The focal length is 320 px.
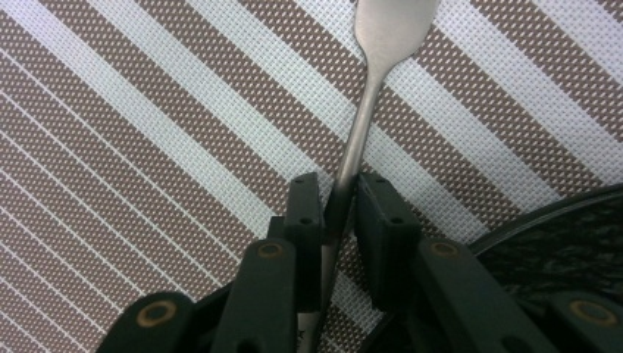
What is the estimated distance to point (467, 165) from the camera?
104 millimetres

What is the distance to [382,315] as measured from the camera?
0.373 feet

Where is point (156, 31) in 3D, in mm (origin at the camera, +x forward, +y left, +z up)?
(110, 54, 50)

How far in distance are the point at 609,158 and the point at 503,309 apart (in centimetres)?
8.5

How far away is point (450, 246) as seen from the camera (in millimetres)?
68

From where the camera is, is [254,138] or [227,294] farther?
[254,138]

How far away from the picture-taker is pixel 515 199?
104 millimetres

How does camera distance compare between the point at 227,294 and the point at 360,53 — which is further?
the point at 360,53

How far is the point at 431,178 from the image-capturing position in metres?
0.106

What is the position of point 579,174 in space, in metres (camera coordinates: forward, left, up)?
(0.101, -0.086, 0.001)

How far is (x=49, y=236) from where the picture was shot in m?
0.125

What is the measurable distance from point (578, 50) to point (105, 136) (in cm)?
16.1

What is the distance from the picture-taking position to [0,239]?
0.128 metres

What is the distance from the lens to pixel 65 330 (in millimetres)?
131

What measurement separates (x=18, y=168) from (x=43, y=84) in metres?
0.035

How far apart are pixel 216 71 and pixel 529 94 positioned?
0.336ft

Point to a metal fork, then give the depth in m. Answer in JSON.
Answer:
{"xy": [360, 136], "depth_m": 0.102}

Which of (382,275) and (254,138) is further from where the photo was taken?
(254,138)
